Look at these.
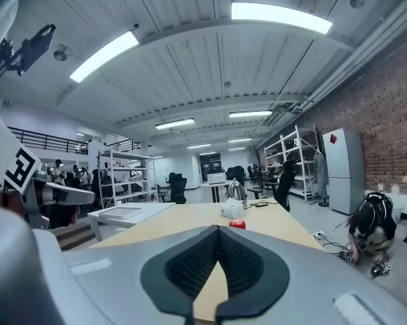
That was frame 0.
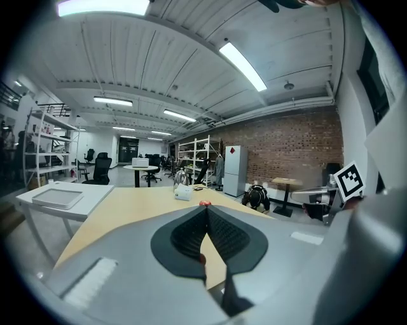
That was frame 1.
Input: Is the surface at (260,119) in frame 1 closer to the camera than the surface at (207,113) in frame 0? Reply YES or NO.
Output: YES
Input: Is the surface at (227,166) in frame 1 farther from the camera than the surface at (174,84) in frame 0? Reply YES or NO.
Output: YES
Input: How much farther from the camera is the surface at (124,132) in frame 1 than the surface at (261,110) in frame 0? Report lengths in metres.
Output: 1.95m
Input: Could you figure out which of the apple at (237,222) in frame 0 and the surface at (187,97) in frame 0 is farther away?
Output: the surface at (187,97) in frame 0
